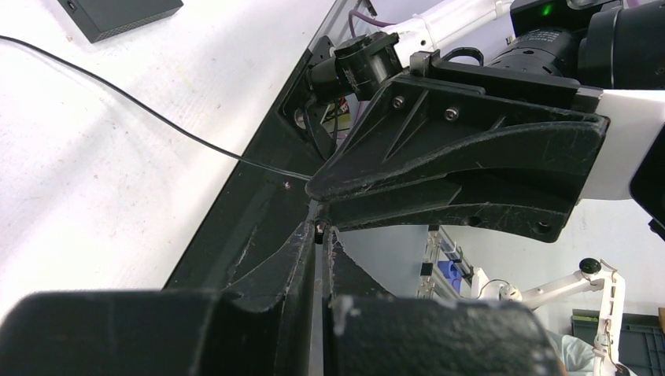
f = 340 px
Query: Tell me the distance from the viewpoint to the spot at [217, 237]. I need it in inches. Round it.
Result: From the viewpoint of this photo, the spot at [217, 237] is 15 inches away.
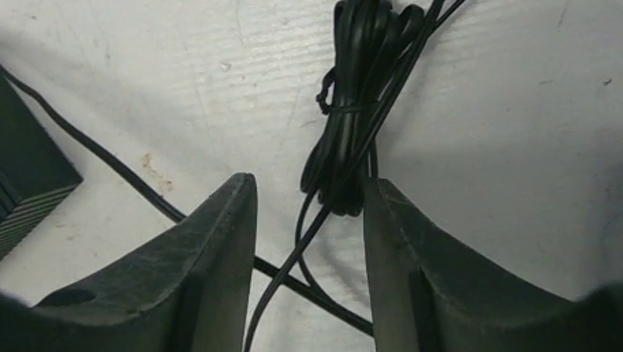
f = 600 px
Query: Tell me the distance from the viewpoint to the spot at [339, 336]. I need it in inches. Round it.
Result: From the viewpoint of this photo, the spot at [339, 336] is 8 inches away.
